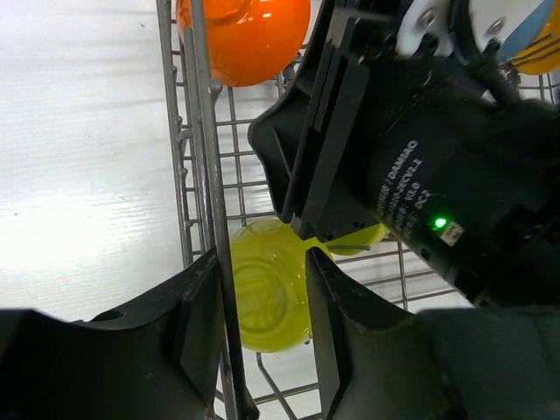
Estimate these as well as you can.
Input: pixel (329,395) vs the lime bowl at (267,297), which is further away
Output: the lime bowl at (267,297)
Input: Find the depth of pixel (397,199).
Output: roughly 4.6 inches
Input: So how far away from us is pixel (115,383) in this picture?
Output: roughly 2.6 inches
